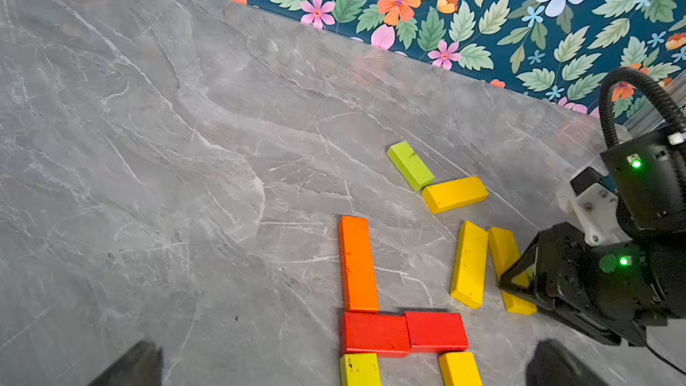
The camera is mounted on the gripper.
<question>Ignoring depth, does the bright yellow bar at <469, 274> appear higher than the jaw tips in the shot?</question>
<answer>Yes.</answer>
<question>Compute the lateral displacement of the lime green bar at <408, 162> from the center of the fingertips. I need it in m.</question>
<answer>Roughly 0.068 m right.</answer>
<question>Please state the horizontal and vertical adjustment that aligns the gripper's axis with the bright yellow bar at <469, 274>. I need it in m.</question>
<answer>Go 0.122 m right and 0.211 m down.</answer>
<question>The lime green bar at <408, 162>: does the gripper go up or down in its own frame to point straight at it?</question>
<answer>It's down in the gripper's frame.</answer>
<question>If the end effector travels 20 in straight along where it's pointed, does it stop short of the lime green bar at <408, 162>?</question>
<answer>No</answer>
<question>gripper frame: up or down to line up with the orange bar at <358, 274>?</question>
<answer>Go down.</answer>
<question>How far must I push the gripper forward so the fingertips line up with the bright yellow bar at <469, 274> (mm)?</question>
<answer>I'd say 239 mm.</answer>
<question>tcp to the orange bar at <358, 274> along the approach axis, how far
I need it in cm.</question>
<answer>About 20.3 cm.</answer>
